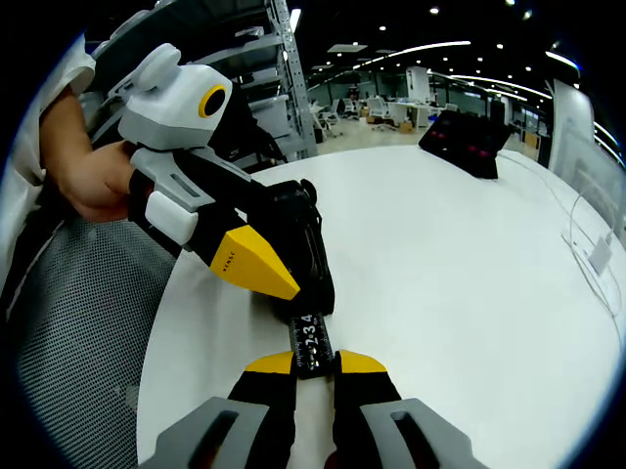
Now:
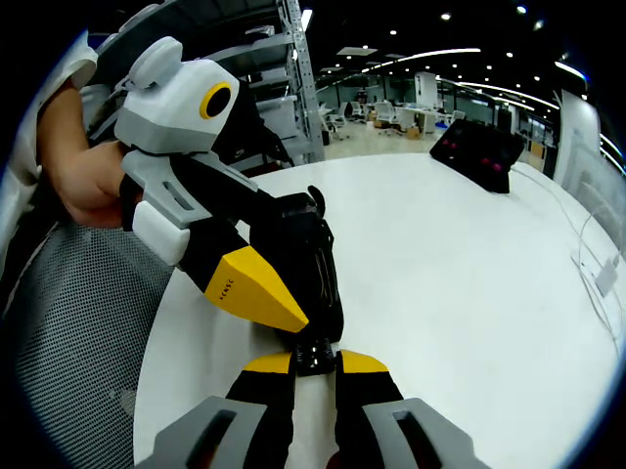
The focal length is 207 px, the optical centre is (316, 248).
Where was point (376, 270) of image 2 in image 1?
[365, 250]
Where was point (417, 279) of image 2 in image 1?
[404, 257]
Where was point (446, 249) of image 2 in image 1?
[432, 230]
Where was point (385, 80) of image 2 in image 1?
[377, 76]
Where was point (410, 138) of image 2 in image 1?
[403, 132]
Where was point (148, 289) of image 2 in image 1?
[151, 281]
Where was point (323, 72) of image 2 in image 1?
[314, 70]
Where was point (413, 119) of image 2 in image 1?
[405, 114]
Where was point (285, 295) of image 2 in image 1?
[279, 266]
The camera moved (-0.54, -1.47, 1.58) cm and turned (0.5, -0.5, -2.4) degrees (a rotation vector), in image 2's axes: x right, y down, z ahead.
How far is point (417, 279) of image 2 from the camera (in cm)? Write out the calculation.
In image 1: (404, 257)
Lens distortion: too large to triangulate
Depth by eye ~ 16.9 cm
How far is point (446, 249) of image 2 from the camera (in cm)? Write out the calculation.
In image 1: (432, 230)
Lens distortion: too large to triangulate
Depth by eye ~ 19.1 cm
